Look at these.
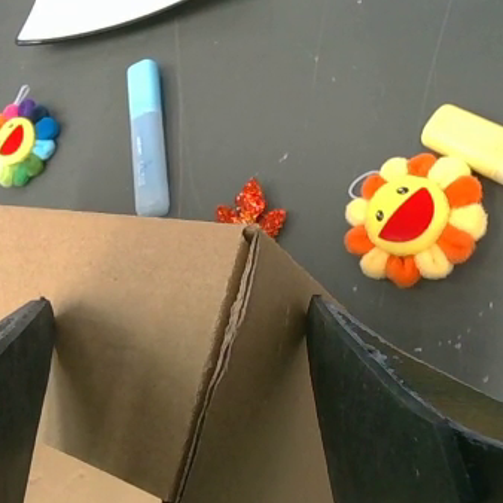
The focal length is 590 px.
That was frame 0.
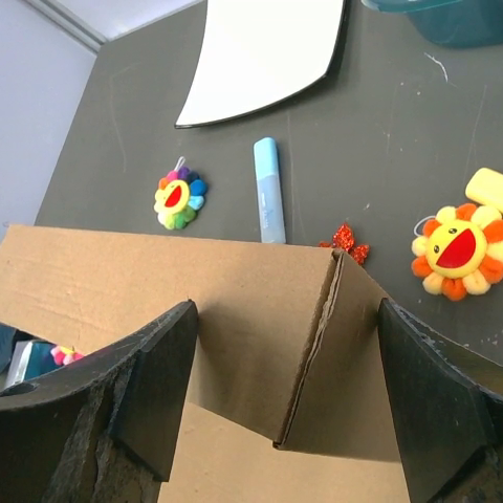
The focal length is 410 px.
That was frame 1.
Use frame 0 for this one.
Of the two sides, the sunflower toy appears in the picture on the right.
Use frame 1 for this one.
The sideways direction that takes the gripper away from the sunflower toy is left.
